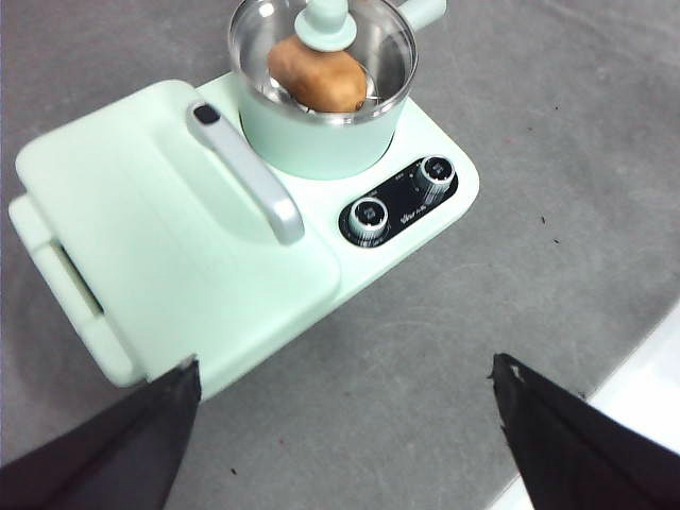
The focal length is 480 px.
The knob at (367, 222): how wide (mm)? ~34 millimeters
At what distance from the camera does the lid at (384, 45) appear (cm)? ~42.5 centimeters
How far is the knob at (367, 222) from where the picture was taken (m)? ~0.421 meters
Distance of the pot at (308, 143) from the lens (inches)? ~15.8 inches
